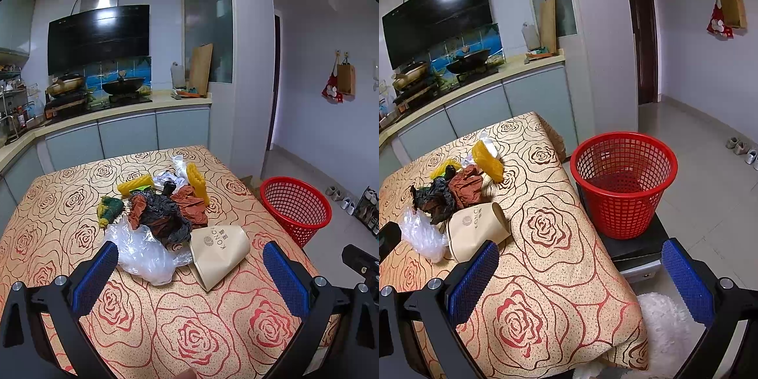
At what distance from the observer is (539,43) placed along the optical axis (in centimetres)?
123.1

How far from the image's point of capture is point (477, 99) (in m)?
0.97

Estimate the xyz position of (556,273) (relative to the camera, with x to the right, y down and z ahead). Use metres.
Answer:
(-0.016, 0.101, 0.227)

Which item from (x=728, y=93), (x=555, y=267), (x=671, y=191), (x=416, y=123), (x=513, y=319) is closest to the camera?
(x=513, y=319)

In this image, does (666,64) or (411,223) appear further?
(666,64)

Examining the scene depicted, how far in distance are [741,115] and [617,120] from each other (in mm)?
1308

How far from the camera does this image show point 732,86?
3.822 feet

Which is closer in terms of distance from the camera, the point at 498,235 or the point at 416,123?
the point at 498,235

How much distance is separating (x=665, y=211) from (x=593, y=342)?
1.04 meters

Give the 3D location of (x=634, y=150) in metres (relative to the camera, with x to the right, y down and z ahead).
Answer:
(0.154, -0.092, 0.449)

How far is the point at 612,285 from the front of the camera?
20.4 cm

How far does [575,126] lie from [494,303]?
4.184ft

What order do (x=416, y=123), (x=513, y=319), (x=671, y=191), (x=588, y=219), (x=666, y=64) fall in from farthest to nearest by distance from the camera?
(x=666, y=64), (x=671, y=191), (x=416, y=123), (x=588, y=219), (x=513, y=319)

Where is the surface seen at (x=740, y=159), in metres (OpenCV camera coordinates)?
(1.439, -0.253, 1.210)

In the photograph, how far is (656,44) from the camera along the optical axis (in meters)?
1.67

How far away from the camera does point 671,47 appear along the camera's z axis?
5.159 ft

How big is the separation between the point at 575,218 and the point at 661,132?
167.5 centimetres

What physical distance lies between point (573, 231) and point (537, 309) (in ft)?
0.37

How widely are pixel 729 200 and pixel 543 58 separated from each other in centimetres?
149.9

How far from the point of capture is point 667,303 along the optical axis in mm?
275

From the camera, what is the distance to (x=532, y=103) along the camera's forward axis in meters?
1.12

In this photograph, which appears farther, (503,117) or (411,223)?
(503,117)

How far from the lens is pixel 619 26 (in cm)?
74.2
